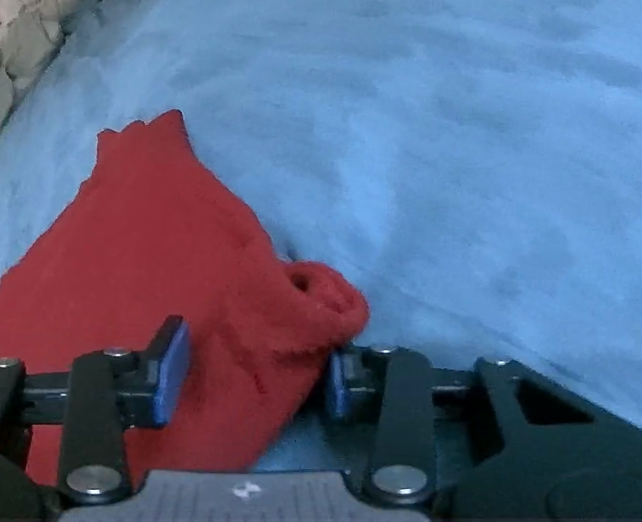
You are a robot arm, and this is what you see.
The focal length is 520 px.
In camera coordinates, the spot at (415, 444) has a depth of 0.07 m.
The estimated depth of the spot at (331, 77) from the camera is 0.21 m.
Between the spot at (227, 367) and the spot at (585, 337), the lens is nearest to the spot at (585, 337).
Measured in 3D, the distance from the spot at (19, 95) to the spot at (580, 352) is 1.17 m.
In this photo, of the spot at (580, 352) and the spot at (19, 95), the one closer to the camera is the spot at (580, 352).
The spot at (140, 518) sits 0.05 m from the camera.
